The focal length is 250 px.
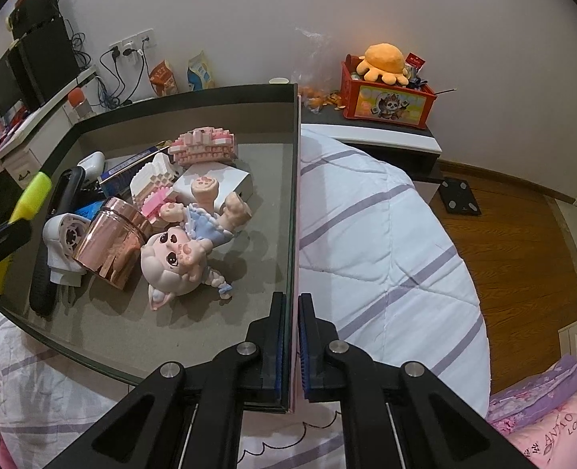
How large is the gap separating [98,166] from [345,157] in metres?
0.26

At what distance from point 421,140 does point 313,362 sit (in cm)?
89.7

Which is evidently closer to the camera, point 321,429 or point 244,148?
point 321,429

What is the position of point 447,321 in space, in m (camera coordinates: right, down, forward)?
(0.107, 0.058, 0.134)

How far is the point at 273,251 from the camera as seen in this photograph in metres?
0.16

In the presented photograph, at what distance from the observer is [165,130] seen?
22.1 centimetres

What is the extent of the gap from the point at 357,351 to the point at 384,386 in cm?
1.7

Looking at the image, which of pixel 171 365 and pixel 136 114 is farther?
pixel 136 114

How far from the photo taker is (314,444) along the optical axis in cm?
10.0

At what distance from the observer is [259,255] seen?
162mm

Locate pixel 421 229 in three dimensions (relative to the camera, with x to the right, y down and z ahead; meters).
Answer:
(0.103, -0.004, 0.171)

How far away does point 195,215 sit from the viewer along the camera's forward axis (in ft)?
0.41

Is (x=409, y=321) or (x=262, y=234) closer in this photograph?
(x=409, y=321)

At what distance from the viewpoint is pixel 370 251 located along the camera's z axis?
163 mm

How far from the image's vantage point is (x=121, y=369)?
11.8cm

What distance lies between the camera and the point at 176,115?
21.1 cm

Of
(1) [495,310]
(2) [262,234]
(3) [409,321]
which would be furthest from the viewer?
(1) [495,310]

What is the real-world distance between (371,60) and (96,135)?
2.699 ft

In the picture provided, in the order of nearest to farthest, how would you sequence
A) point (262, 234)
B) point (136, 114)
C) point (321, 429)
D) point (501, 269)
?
point (321, 429), point (262, 234), point (136, 114), point (501, 269)

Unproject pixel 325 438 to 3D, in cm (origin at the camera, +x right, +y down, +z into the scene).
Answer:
(2.1, 11.4, 10.2)

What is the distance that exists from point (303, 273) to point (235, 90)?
17.3 cm

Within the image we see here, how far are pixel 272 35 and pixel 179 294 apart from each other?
3.205 ft

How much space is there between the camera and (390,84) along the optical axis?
2.155 feet
